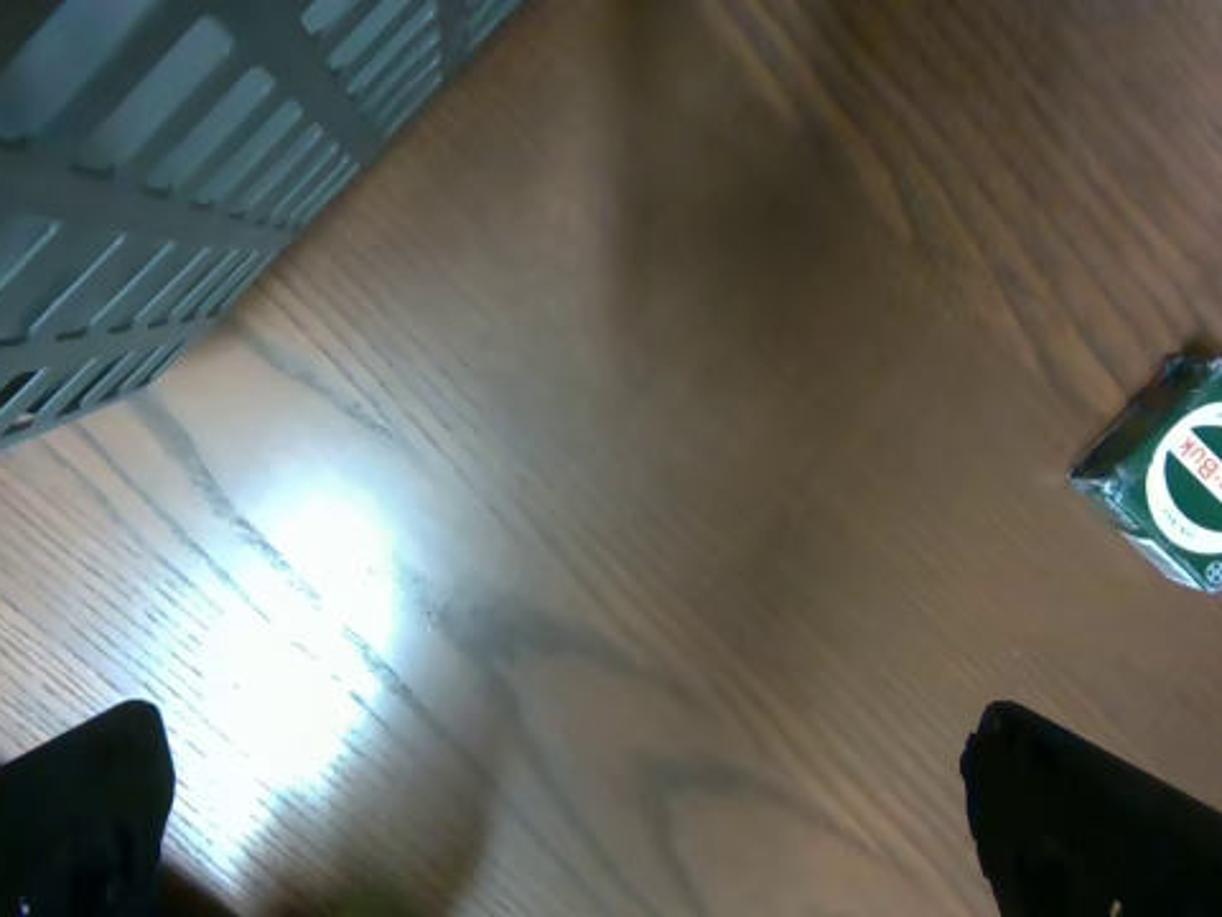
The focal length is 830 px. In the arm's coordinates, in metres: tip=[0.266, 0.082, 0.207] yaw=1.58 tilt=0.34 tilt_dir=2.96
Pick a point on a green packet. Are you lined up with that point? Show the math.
Green packet: at (1197, 472)
Where the gripper would land: (520, 482)
Error right in the image ≈ 0.248 m
Error up in the image ≈ 0.007 m
Image right, in the arm's axes = (cos(yaw), sin(yaw)) = (cos(1.58), sin(1.58)) = (-0.009, 1.000)
Image up, in the arm's axes = (-sin(yaw), cos(yaw)) = (-1.000, -0.009)
Move = error right · image right + error up · image up = 0.248 · (-0.009, 1.000) + 0.007 · (-1.000, -0.009) = (-0.009, 0.248) m
Target = tip + move = (0.266, 0.082) + (-0.009, 0.248) = (0.257, 0.330) m
Length of the move = √((-0.009)² + 0.248²) = 0.248 m
Lined up (within 0.02 m)? 0.248 ≥ 0.02, so no
